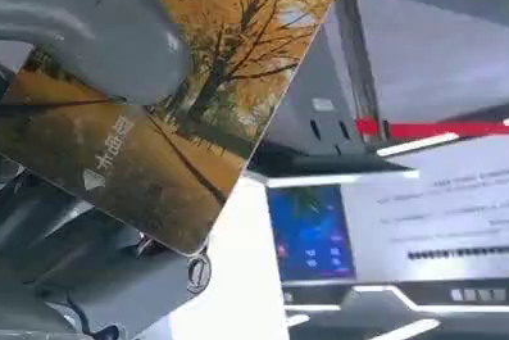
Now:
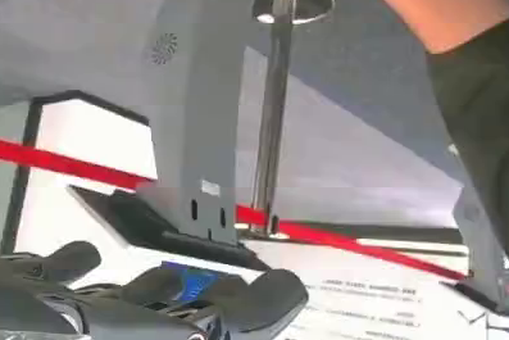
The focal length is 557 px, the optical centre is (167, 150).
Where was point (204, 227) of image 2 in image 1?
[330, 144]
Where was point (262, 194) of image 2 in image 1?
[365, 104]
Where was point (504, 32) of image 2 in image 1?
out of view
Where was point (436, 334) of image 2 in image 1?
out of view
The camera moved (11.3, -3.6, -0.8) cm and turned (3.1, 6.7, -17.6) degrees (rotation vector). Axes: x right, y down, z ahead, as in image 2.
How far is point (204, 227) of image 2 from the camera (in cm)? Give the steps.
Same point in image 1: (330, 144)
Lens distortion: small
With the camera's turn undone = (330, 144) rotated by (-3.1, -6.7, 17.6) degrees = (253, 212)
Parallax in x = 253 - 204 = 49 px
Pixels from centre = 253 - 167 = 86 px
Depth = (focal length * move right - pixels from centre * move ahead) / parallax = (557 * 11.3 - 86 * (-0.8)) / 49 = (6294.1 - (-68.8)) / 49 = 6362.9 / 49 = 129.9 cm
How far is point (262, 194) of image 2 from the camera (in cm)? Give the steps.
Same point in image 1: (365, 104)
Lens distortion: small
With the camera's turn undone = (365, 104) rotated by (-3.1, -6.7, 17.6) degrees = (295, 185)
Parallax in x = 295 - 262 = 33 px
Pixels from centre = 295 - 167 = 128 px
Depth = (focal length * move right - pixels from centre * move ahead) / parallax = (557 * 11.3 - 128 * (-0.8)) / 33 = (6294.1 - (-102.4)) / 33 = 6396.5 / 33 = 193.8 cm
